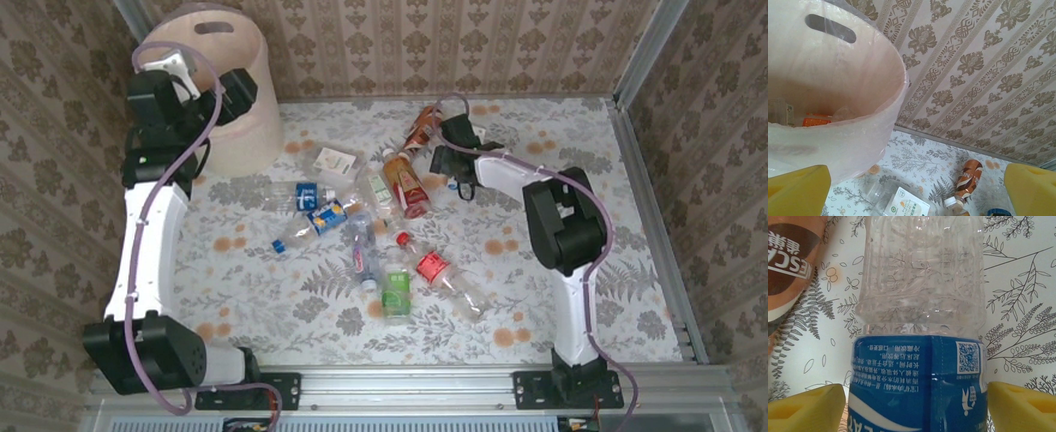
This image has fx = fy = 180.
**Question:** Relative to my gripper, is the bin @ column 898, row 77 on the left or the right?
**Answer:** left

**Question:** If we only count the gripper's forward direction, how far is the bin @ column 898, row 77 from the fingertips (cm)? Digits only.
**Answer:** 20.2

